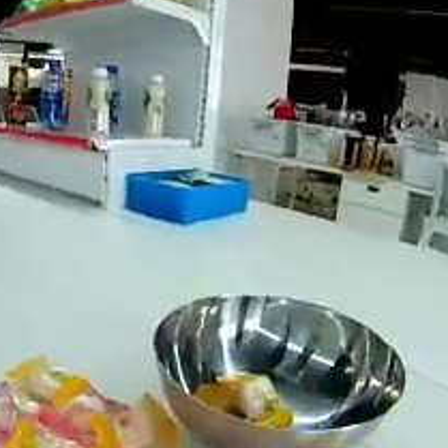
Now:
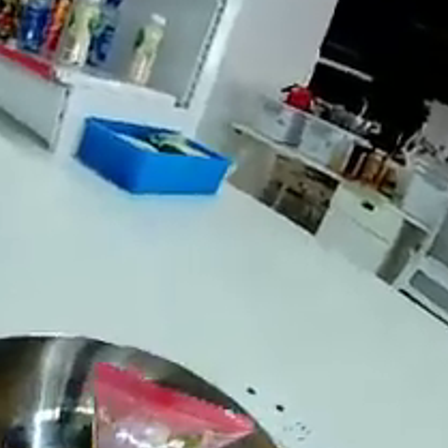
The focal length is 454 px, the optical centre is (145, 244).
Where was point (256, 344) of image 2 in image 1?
[319, 302]
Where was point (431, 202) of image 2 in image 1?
[428, 168]
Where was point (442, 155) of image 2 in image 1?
[429, 122]
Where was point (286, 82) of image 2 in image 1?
[269, 99]
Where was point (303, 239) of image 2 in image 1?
[331, 227]
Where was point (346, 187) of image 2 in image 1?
[349, 178]
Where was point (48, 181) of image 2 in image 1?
[114, 231]
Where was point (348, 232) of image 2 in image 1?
[362, 217]
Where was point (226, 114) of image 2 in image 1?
[224, 143]
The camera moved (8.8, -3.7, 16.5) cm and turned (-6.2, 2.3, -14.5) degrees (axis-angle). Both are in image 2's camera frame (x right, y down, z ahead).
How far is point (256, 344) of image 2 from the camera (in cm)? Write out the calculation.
In image 1: (319, 302)
Lens distortion: too large to triangulate
Depth by eye ≈ 49.3 cm
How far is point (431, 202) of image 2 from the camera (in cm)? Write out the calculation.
In image 1: (428, 168)
Lens distortion: too large to triangulate
Depth by eye ≈ 182.2 cm
